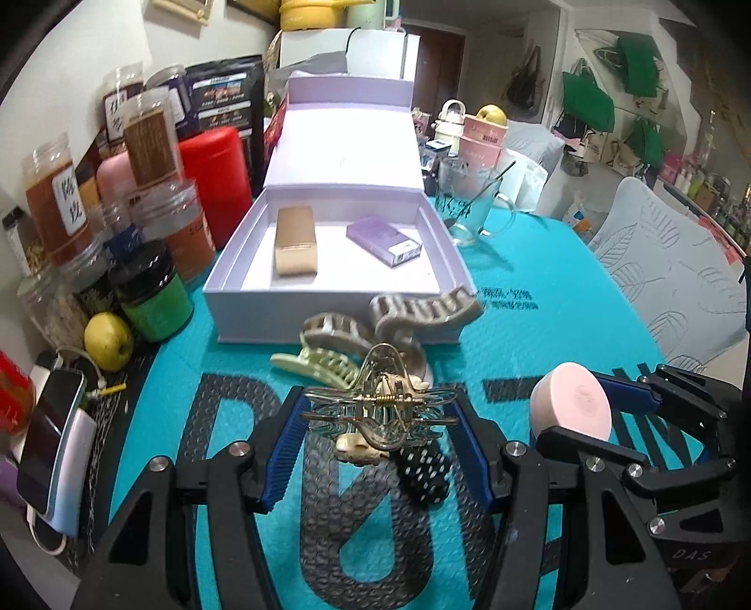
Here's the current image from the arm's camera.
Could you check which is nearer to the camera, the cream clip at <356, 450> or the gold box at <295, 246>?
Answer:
The cream clip
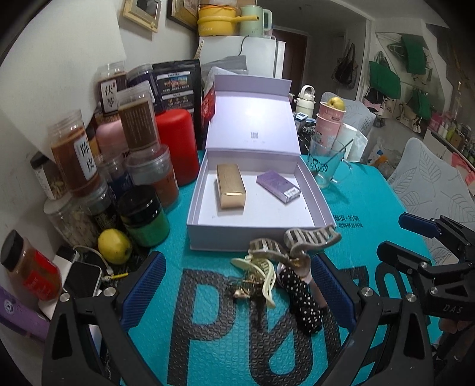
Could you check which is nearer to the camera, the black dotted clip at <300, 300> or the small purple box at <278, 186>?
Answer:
The black dotted clip
